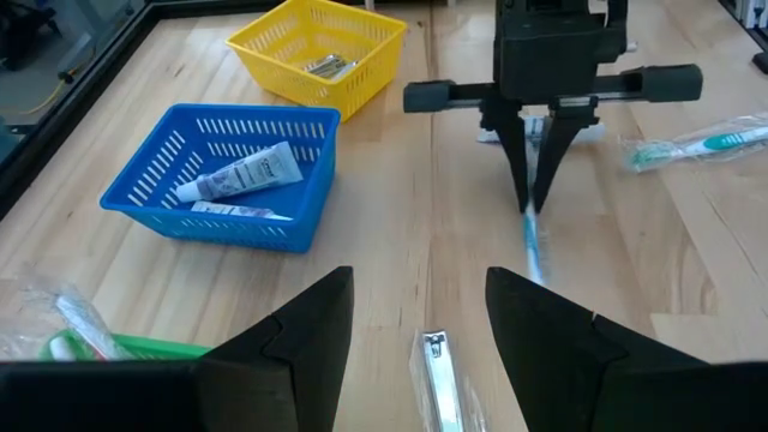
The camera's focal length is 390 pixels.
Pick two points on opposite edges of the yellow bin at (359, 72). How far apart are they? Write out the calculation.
True size ≈ 16.2 cm
Opposite edges: (244, 28), (393, 78)
Size in the image = sqrt((393 - 244)^2 + (78 - 28)^2) = 157 px
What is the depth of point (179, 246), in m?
0.312
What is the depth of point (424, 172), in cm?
33.4
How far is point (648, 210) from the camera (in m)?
0.291
